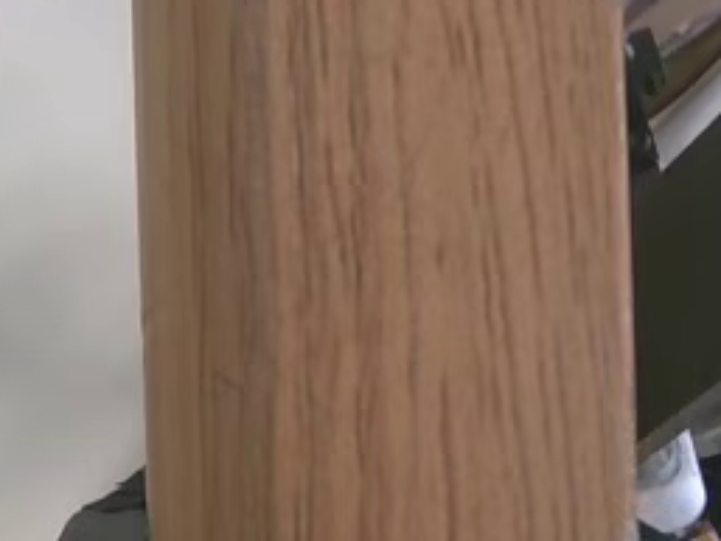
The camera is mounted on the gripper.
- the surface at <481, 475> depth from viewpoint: 6 cm
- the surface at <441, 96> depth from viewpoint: 7 cm
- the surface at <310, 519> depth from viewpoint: 6 cm
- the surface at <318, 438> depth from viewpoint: 6 cm
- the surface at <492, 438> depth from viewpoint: 7 cm
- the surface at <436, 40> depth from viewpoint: 7 cm
